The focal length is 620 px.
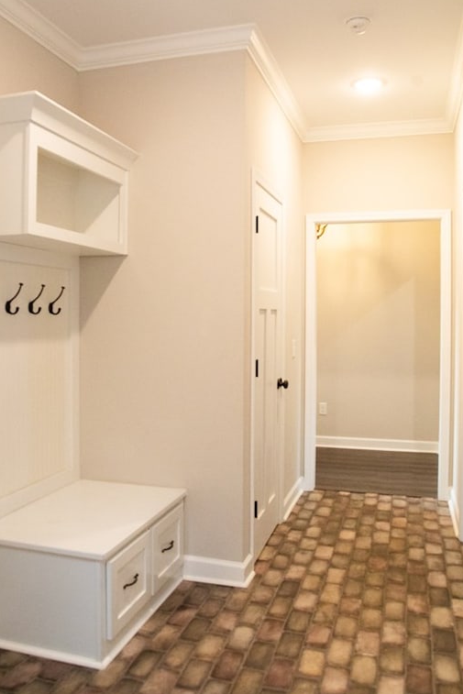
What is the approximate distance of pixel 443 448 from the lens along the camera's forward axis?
4.39m

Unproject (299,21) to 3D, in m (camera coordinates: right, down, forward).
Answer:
(0.31, -1.48, 2.73)

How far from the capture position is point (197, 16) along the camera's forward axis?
2.68 meters

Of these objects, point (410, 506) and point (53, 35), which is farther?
point (410, 506)

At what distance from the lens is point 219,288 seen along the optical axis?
2935mm

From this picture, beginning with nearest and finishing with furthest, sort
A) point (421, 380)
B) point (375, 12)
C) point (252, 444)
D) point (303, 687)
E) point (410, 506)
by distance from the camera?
point (303, 687) → point (375, 12) → point (252, 444) → point (410, 506) → point (421, 380)

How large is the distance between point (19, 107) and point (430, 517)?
134 inches

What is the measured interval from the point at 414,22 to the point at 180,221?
1410 mm

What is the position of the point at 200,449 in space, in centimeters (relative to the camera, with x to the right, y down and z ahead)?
(-15, 50, 301)

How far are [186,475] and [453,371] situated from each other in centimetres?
217

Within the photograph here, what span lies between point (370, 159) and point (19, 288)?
2798mm

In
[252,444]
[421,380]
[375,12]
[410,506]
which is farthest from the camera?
[421,380]

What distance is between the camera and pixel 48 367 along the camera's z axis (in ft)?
9.55

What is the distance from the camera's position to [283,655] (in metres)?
2.42

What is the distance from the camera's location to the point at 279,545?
139 inches

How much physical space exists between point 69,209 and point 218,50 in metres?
1.05

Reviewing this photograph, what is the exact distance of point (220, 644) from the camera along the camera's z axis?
249 cm

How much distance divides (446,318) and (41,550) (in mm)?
3055

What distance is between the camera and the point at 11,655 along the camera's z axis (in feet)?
7.78

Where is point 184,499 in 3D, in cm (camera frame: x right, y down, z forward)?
(-23, 74, 304)

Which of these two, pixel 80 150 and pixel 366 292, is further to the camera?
pixel 366 292

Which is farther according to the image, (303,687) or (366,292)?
(366,292)

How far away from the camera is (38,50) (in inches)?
109
